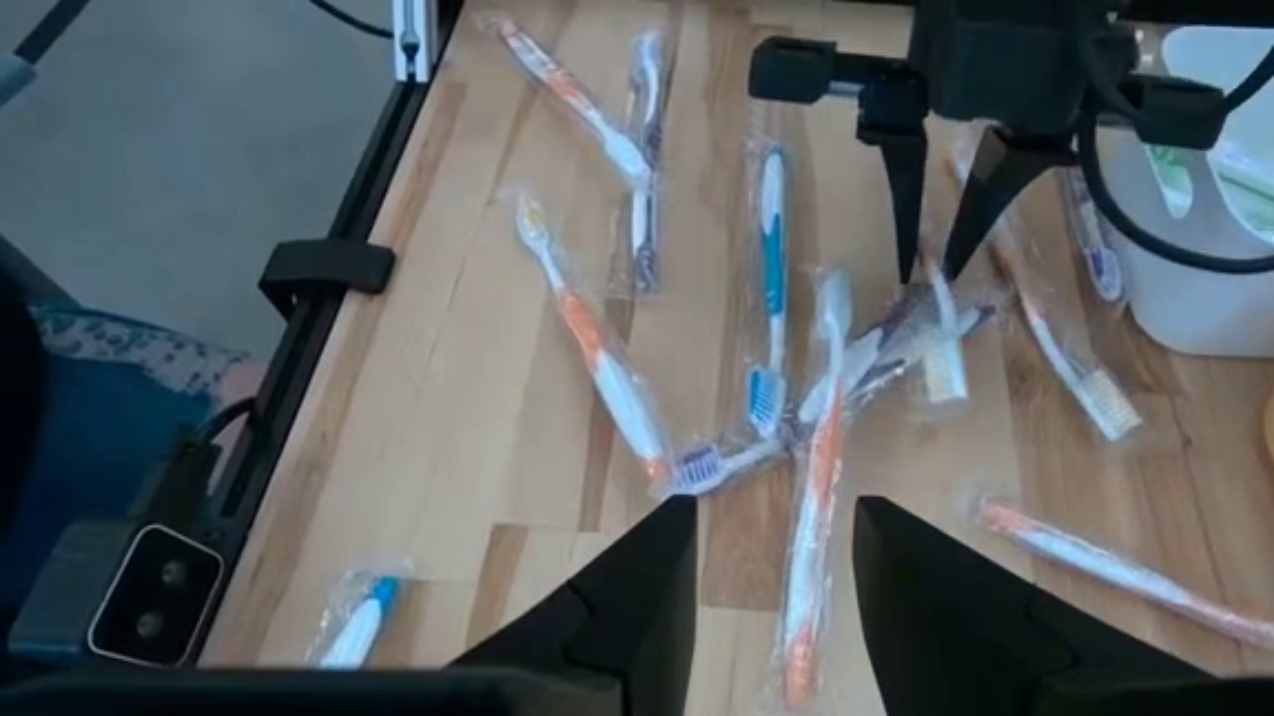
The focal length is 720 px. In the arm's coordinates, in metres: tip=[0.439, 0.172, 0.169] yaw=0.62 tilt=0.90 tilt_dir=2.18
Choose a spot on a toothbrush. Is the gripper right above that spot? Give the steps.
Toothbrush: at (617, 386)
Going straight down, the gripper lands at: (732, 705)
Gap right in the image ~ -0.047 m
Gap up in the image ~ 0.120 m
Image right, in the arm's axes = (cos(yaw), sin(yaw)) = (cos(0.62), sin(0.62)) = (0.814, 0.581)
Image up, in the arm's axes = (-sin(yaw), cos(yaw)) = (-0.581, 0.814)
Move = gap right * image right + gap up * image up = -0.047 * (0.814, 0.581) + 0.120 * (-0.581, 0.814) = (-0.108, 0.070) m
Target = tip + move = (0.439, 0.172) + (-0.108, 0.070) = (0.331, 0.242) m
Length of the move = sqrt((-0.108)**2 + 0.070**2) = 0.129 m
Lined up (within 0.02 m)? 0.129 >= 0.02, so no
